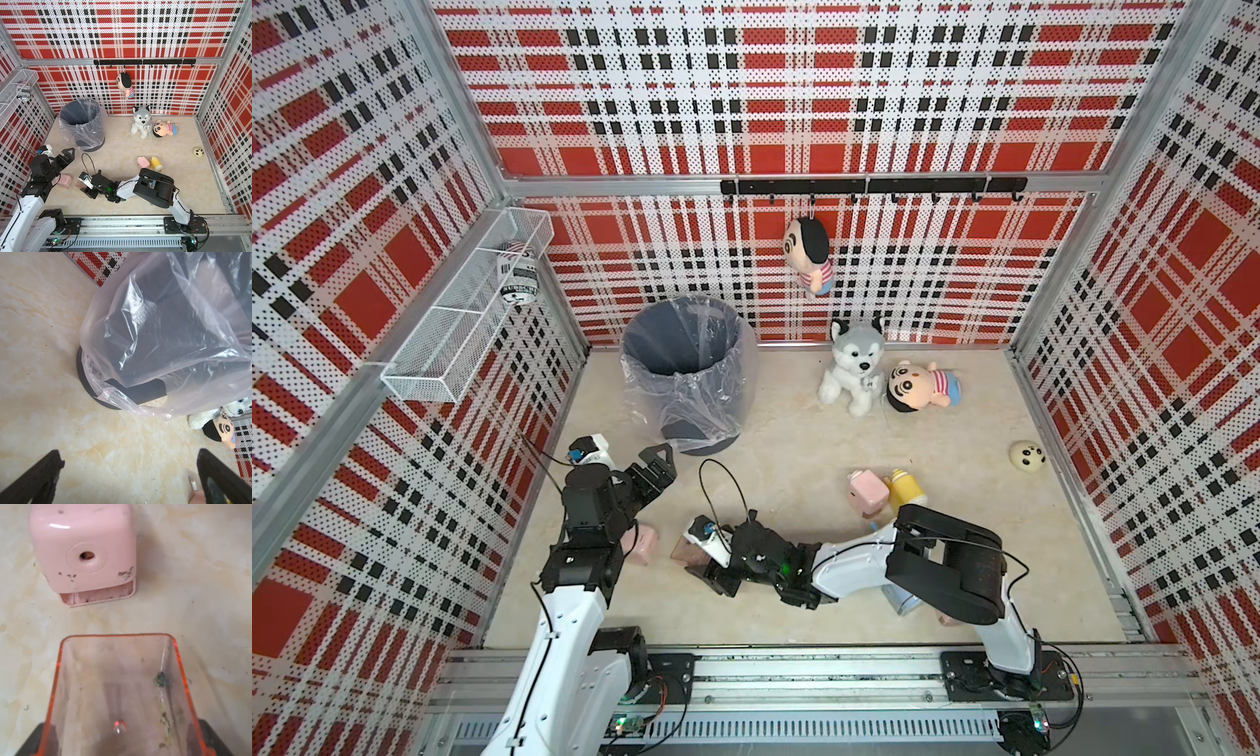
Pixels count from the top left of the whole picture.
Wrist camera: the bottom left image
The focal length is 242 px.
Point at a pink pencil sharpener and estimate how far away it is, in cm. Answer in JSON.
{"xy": [84, 529], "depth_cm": 11.8}
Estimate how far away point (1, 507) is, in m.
0.264
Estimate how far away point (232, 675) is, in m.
0.148
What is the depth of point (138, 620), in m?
0.173
